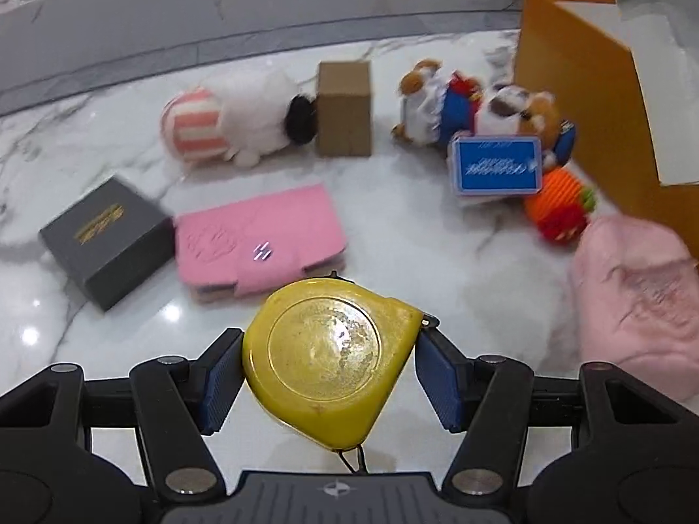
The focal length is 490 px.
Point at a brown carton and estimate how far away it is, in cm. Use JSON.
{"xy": [345, 106], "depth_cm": 35.0}
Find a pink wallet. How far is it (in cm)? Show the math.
Pixel: (260, 239)
Edges: (177, 265), (342, 225)
Span in the image = √((342 - 177)² + (265 - 225)²) = 170 px
Real span ≈ 10.3 cm
Distance from the camera = focal length × real span / span in the image = 490 × 10.3 / 170 = 29.7 cm
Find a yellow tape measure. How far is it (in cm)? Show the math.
Pixel: (330, 361)
Edges: (254, 318), (392, 389)
Span in the image = √((392 - 254)² + (389 - 318)²) = 155 px
Real span ≈ 4.3 cm
Distance from the camera = focal length × real span / span in the image = 490 × 4.3 / 155 = 13.6 cm
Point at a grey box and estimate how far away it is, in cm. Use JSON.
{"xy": [110, 230], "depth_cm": 28.4}
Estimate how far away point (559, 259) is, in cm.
29.5
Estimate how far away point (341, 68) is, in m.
0.37
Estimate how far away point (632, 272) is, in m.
0.23
